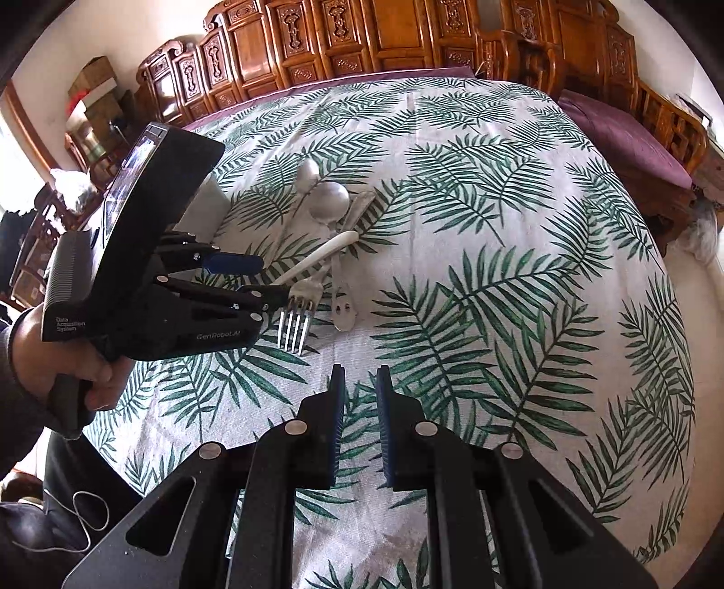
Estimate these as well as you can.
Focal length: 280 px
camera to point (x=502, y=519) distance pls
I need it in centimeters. About 5 cm.
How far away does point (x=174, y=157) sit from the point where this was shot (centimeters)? About 8 cm.
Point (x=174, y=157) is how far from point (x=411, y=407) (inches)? About 5 in.
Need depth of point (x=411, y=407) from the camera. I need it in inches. About 4 in.
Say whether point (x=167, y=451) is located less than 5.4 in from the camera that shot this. No.
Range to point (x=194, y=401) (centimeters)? About 19 cm.
